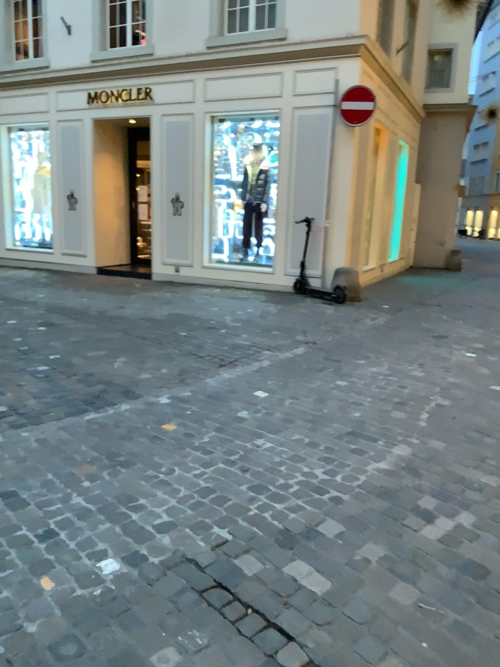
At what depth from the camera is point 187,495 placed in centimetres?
257

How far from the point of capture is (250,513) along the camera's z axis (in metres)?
2.42

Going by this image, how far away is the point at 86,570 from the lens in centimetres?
202

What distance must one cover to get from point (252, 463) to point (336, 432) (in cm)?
67

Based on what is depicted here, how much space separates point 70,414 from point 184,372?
3.85 ft

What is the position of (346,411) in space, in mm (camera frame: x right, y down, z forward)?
(650, 570, 3713)

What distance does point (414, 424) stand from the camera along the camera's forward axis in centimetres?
349

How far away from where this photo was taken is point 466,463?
2961 millimetres

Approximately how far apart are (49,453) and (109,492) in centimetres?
62

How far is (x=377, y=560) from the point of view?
214 cm

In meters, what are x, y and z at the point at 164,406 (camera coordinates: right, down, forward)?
(-0.58, 0.55, 3.78)

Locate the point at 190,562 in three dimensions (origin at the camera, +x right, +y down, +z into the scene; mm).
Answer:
(-220, 885, 2082)

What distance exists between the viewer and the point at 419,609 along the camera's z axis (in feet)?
6.28

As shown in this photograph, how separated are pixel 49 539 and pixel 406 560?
1400mm

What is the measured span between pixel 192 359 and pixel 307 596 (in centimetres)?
317

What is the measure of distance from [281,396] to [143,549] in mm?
2020

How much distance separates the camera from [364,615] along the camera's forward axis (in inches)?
73.6

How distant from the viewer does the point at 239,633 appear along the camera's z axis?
1753mm
